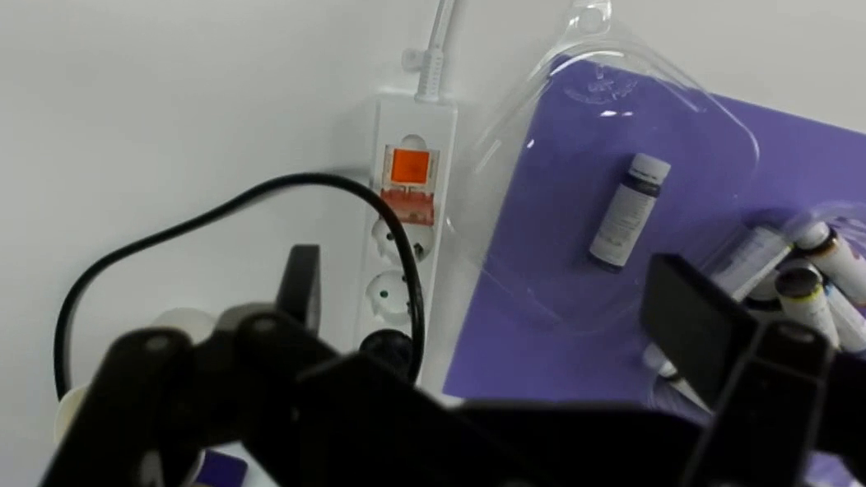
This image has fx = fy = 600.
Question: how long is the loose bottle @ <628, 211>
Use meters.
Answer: 0.076

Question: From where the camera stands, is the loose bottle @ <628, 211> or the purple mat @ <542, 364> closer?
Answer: loose bottle

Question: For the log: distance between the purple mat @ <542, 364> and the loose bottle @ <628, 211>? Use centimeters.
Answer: 13.7

